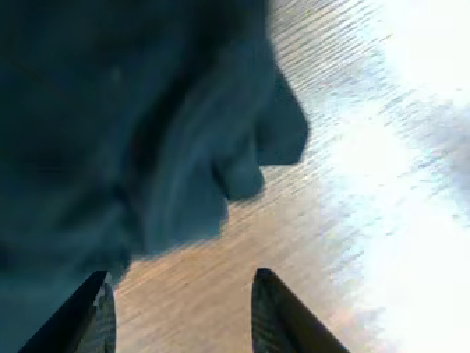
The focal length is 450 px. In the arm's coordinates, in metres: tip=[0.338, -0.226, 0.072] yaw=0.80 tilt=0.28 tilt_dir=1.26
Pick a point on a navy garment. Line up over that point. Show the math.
Navy garment: pixel (20, 105)
Going straight down, the gripper lands at: (131, 154)
Offset right in the picture: about -0.038 m
Offset up in the picture: about 0.022 m
Picture right, in the arm's axes = (cos(yaw), sin(yaw)) = (cos(0.80), sin(0.80)) = (0.697, 0.717)
Picture up, in the arm's axes = (-sin(yaw), cos(yaw)) = (-0.717, 0.697)
Move = offset right * picture right + offset up * picture up = -0.038 * (0.697, 0.717) + 0.022 * (-0.717, 0.697) = (-0.042, -0.012) m
Goal = tip + move = (0.338, -0.226) + (-0.042, -0.012) = (0.296, -0.238) m
Length of the move = sqrt((-0.042)^2 + (-0.012)^2) = 0.044 m
Lined up already (within 0.02 m)? 0.044 >= 0.02, so no
